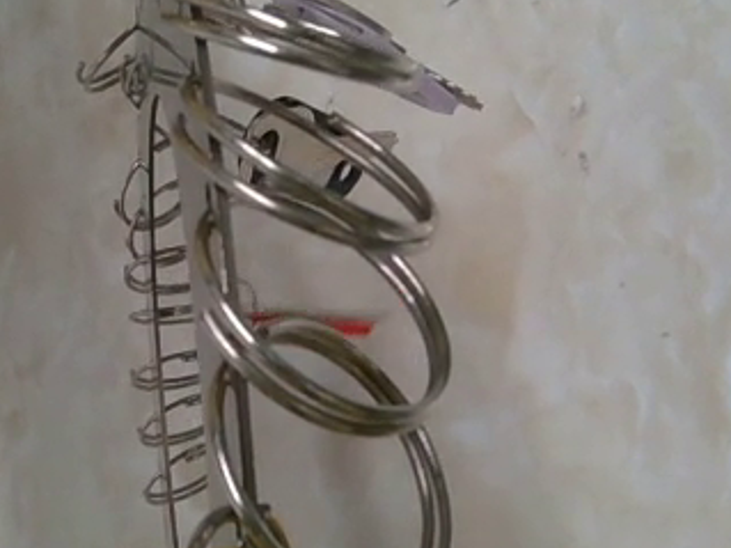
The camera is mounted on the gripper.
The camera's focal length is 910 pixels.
nearer to lens (the point at (418, 26) / the point at (635, 349)): the point at (635, 349)
the point at (635, 349)–the point at (418, 26) distance: 12cm
the point at (24, 143) or the point at (576, 317) in front: the point at (576, 317)
distance from the point at (24, 143) to the point at (445, 459): 23cm
